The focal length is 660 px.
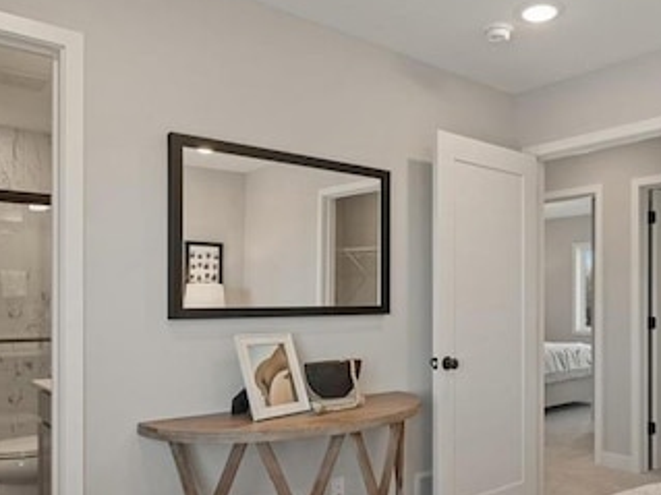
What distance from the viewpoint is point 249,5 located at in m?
2.79

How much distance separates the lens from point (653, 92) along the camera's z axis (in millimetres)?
3050

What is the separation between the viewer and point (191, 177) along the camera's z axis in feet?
8.45

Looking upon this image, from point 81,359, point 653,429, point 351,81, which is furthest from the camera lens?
point 653,429

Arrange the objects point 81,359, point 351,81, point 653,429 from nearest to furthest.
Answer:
1. point 81,359
2. point 351,81
3. point 653,429

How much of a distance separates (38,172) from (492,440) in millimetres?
3357

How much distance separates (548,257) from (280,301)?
701cm

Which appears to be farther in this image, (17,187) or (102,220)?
(17,187)

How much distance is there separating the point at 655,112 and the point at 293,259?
1.84 m

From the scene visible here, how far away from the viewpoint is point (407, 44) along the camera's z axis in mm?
3151

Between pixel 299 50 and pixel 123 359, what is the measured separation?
1468mm

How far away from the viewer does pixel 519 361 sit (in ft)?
11.1

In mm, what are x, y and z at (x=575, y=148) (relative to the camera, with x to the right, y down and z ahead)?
(1305, -525, 3434)

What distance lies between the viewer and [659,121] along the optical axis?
9.86 feet

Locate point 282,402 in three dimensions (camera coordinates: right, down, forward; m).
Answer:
(-0.17, 0.59, 2.49)

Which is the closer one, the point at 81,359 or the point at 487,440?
the point at 81,359

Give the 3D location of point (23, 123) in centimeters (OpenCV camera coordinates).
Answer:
(-186, -74, 441)

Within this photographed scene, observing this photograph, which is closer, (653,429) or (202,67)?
(202,67)

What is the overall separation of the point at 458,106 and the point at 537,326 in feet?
4.12

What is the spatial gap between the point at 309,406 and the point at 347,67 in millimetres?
1529

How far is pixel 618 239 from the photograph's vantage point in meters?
4.59

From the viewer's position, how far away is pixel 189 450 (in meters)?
2.43

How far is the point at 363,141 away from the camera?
3100mm
